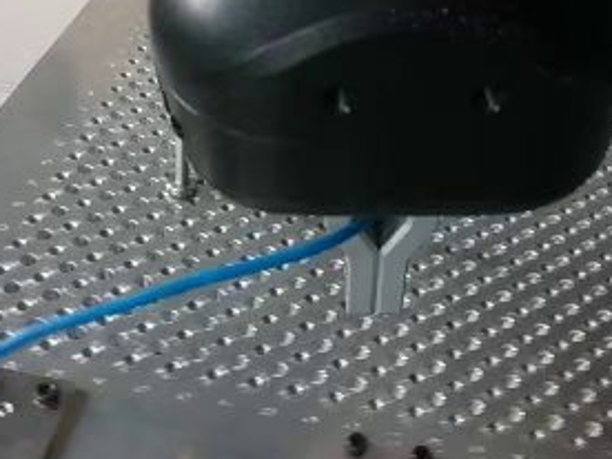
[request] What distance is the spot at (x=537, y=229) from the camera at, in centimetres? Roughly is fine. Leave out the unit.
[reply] 44
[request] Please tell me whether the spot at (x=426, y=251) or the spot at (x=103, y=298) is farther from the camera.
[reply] spot at (x=426, y=251)
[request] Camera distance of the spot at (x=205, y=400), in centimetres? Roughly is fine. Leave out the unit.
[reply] 31
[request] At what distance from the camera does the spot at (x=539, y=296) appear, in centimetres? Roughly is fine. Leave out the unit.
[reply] 40
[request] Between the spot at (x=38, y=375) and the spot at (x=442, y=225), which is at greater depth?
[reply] spot at (x=442, y=225)
